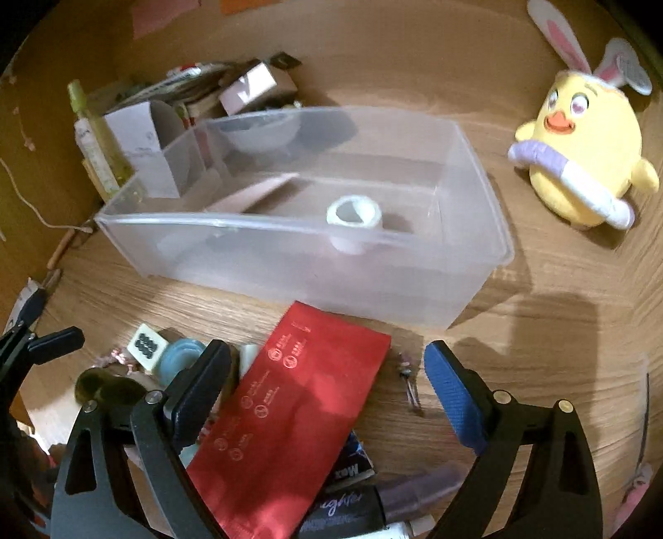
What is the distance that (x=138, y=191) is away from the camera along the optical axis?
0.537 feet

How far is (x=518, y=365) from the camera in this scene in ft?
0.40

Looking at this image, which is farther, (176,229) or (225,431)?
(176,229)

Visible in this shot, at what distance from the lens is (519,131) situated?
0.22m

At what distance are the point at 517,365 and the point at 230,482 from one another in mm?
169

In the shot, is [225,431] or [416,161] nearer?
[225,431]

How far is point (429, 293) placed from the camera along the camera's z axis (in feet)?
0.38

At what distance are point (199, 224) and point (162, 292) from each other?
110mm

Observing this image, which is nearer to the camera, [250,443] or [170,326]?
[250,443]

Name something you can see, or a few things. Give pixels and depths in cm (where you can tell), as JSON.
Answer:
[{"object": "white tape roll", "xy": [353, 215], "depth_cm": 17.5}, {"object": "yellow plush chick", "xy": [579, 158]}, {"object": "flat red packet", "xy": [298, 411], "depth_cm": 9.8}, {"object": "clear plastic bin", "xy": [289, 264]}]

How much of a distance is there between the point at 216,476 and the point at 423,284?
0.419 ft

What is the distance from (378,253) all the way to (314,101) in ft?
0.97

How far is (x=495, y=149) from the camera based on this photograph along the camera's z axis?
0.874ft

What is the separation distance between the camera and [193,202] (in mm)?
232

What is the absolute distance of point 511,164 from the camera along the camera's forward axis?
259 mm

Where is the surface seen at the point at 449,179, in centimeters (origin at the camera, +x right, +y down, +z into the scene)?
(10.4, -8.2, 18.9)

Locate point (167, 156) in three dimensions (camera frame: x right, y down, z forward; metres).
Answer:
(-0.147, -0.110, 0.185)

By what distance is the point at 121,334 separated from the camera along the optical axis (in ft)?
0.52
